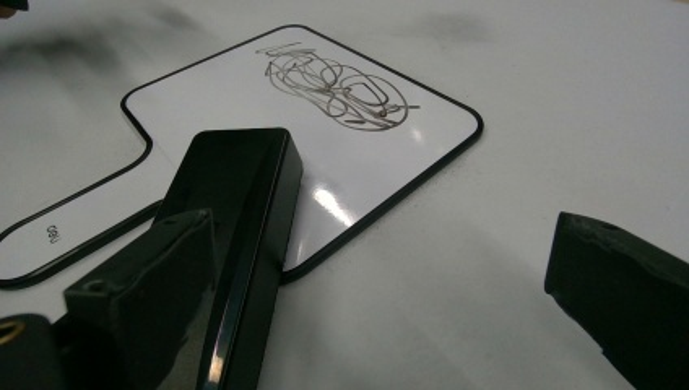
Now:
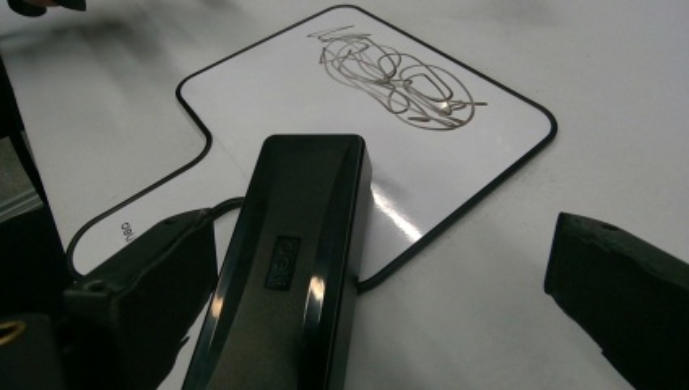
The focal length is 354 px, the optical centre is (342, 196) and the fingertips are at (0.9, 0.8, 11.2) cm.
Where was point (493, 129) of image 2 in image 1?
[423, 128]
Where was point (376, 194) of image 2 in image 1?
[308, 188]
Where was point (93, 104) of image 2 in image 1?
[37, 116]
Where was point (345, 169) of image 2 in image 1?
[268, 158]
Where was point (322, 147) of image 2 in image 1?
[248, 140]
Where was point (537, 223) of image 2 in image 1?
[463, 211]
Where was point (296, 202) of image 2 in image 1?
[218, 190]
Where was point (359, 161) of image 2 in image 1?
[283, 151]
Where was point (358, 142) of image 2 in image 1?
[283, 134]
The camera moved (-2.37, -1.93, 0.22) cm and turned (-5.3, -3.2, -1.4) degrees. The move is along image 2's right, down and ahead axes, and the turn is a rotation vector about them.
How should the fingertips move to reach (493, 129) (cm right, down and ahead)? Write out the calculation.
In image 1: (423, 128)
Lens distortion: small
Without the rotation = (423, 128) rotated by (5.3, 3.2, 1.4) degrees = (448, 94)
Disparity in x = 448 - 493 = -45 px
Pixels from centre = 448 - 342 = 106 px
Depth = (focal length * move right - pixels from centre * move ahead) / disparity = (354 * (-2.37) - 106 * 0.22) / (-45) = (-838.98 - 23.32) / (-45) = -862.3 / (-45) = 19.2 cm
Right of the camera = (x - centre x) * depth / focal length = (493 - 342) * 19.2 / 354 = 8.2 cm
Down from the camera = (y - centre y) * depth / focal length = (129 - 196) * 19.2 / 354 = -3.6 cm
Offset = (right, down, depth) - fingertips = (8.2, -3.6, 19.2) - (0.9, 0.8, 11.2) = (7.3, -4.4, 8.0) cm
Between the fingers? no
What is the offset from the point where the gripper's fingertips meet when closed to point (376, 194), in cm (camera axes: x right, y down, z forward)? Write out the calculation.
In image 1: (308, 188)
Lens distortion: small
Without the rotation = (308, 188) rotated by (5.3, 3.2, 1.4) degrees = (328, 155)
Disparity in x = 328 - 376 = -48 px
Pixels from centre = 328 - 342 = -14 px
Depth = (focal length * move right - pixels from centre * move ahead) / disparity = (354 * (-2.37) - (-14) * 0.22) / (-48) = (-838.98 - (-3.08)) / (-48) = -835.9 / (-48) = 17.4 cm
Right of the camera = (x - centre x) * depth / focal length = (376 - 342) * 17.4 / 354 = 1.7 cm
Down from the camera = (y - centre y) * depth / focal length = (194 - 196) * 17.4 / 354 = -0.1 cm
Offset = (right, down, depth) - fingertips = (1.7, -0.1, 17.4) - (0.9, 0.8, 11.2) = (0.8, -0.9, 6.2) cm
Between the fingers? no
